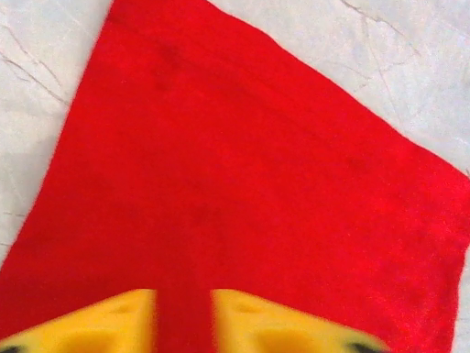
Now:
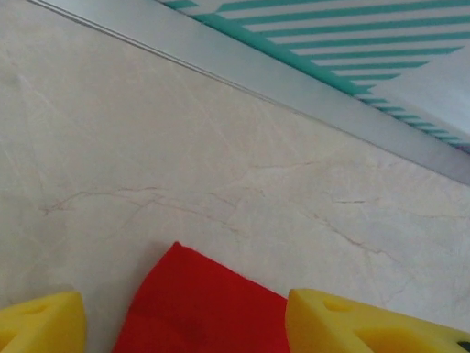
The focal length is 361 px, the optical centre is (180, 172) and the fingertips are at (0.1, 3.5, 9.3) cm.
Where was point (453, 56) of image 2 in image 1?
out of view
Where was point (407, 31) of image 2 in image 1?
out of view
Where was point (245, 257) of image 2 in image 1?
out of view
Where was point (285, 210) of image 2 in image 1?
out of view
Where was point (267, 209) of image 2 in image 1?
out of view
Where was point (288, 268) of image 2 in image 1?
[273, 18]
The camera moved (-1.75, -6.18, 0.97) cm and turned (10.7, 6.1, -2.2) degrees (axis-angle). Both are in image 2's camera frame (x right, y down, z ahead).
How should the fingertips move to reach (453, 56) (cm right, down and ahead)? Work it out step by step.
Same point in image 1: out of view, so can't triangulate
Depth ≈ 14.2 cm
Right of the camera ≈ 10.9 cm
Down from the camera ≈ -4.6 cm
From the fingertips = (right, down, depth) - fingertips = (10.9, -4.6, 14.2) - (0.1, 3.5, 9.3) = (10.8, -8.1, 4.9) cm
Between the fingers? no
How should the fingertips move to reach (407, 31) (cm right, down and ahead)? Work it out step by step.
Same point in image 1: out of view, so can't triangulate
Depth ≈ 13.4 cm
Right of the camera = (x - centre x) · depth / focal length = (407 - 180) · 13.4 / 361 = 8.4 cm
Down from the camera = (y - centre y) · depth / focal length = (31 - 172) · 13.4 / 361 = -5.2 cm
From the fingertips = (right, down, depth) - fingertips = (8.4, -5.2, 13.4) - (0.1, 3.5, 9.3) = (8.3, -8.7, 4.1) cm
Between the fingers? no
